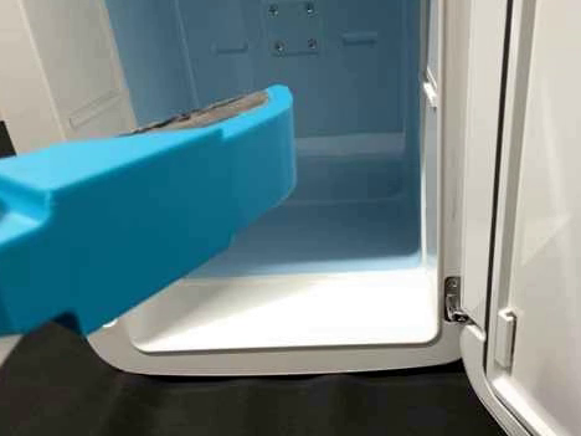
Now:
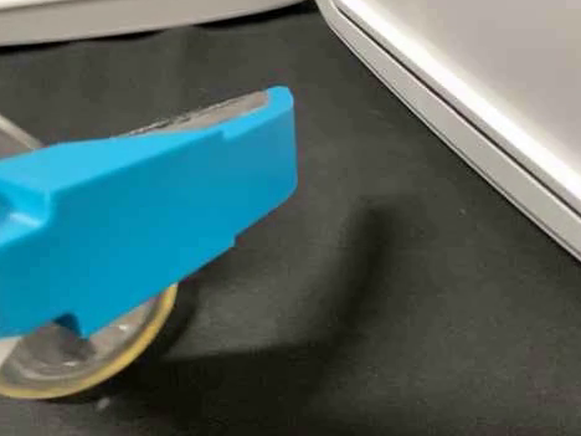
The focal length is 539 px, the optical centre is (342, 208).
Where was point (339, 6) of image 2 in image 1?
[497, 395]
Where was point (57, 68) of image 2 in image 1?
[227, 407]
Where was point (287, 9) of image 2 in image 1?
[435, 367]
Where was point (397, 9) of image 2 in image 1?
[570, 430]
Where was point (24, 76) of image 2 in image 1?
[196, 411]
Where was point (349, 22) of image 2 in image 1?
[509, 414]
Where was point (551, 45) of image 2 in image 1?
out of view
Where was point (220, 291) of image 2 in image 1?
out of view
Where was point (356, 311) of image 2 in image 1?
out of view
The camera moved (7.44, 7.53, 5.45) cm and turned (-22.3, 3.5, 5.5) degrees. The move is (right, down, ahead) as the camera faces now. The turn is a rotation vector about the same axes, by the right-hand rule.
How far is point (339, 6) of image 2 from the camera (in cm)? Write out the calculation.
In image 1: (497, 395)
Lens distortion: small
Without the rotation = (497, 395) rotated by (22.3, -3.5, -5.5) degrees = (461, 164)
Disparity in y = 164 - 6 = 158 px
Pixels from centre = 164 - 208 = -44 px
Depth = (focal length × move down - pixels from centre × move ahead) / disparity = (539 × 7.53 - (-44) × 5.45) / 158 = (4058.67 - (-239.8)) / 158 = 4298.47 / 158 = 27.2 cm
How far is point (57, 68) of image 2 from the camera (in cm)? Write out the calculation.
In image 1: (227, 407)
Lens distortion: small
Without the rotation = (227, 407) rotated by (22.3, -3.5, -5.5) degrees = (209, 201)
Disparity in x = 209 - 57 = 152 px
Pixels from centre = 209 - 342 = -133 px
Depth = (focal length × move right - pixels from centre × move ahead) / disparity = (539 × 7.44 - (-133) × 5.45) / 152 = (4010.16 - (-724.85)) / 152 = 4735.01 / 152 = 31.2 cm
